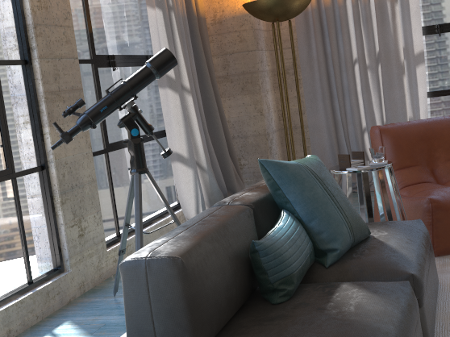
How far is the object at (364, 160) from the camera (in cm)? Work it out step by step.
Endpoints: (338, 163), (383, 153)
Real span ≈ 26.3 cm
Span in pixels = √((383 - 338)² + (163 - 153)²) = 46 px
Focal length ≈ 720 px
Depth = focal length · real span / span in pixels = 720 · 26.3 / 46 = 411.7 cm
